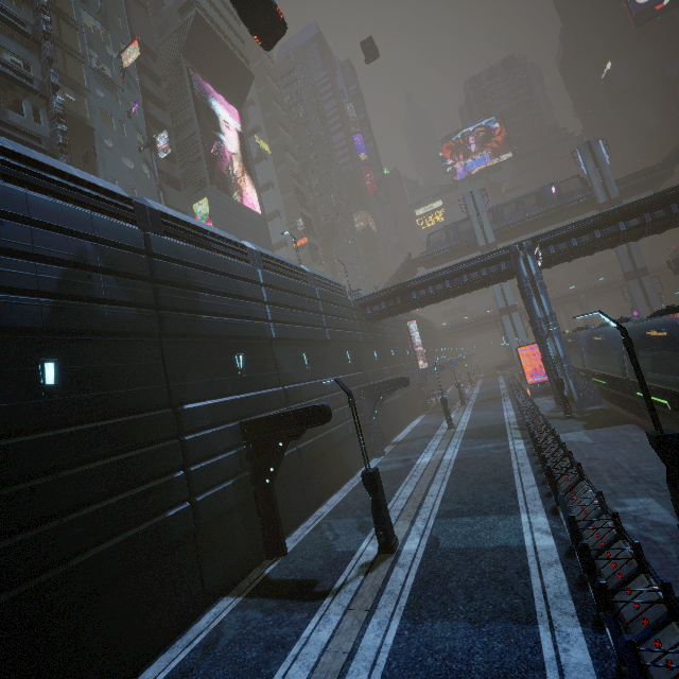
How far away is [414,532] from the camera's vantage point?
11516mm

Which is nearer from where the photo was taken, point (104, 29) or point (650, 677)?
point (650, 677)

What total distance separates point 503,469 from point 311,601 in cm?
1023

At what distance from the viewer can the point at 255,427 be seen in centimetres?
1246

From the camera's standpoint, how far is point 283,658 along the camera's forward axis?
7328 millimetres

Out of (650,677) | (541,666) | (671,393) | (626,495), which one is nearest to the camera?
(650,677)

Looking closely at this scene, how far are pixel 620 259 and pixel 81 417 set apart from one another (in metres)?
52.7

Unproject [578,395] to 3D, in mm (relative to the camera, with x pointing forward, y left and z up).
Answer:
(22641, -15955, -3714)

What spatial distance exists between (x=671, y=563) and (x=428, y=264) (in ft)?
161

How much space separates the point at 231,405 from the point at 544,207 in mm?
49188

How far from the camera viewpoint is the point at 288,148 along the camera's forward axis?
6938cm

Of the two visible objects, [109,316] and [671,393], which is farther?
[671,393]

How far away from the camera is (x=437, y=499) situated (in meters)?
13.7

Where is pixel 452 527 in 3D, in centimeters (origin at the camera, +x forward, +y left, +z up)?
(1114, -371, -618)

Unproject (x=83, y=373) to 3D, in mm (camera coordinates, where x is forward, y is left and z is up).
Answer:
(8672, 6545, -881)

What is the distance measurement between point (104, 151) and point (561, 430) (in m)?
36.4

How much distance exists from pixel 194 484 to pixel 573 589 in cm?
999

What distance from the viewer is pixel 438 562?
9.40 m

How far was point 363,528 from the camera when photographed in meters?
12.7

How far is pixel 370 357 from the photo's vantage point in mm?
28859

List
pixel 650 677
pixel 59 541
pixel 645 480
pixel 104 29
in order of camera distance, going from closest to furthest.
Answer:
pixel 650 677 → pixel 59 541 → pixel 645 480 → pixel 104 29

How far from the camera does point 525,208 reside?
1805 inches

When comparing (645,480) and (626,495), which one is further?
(645,480)
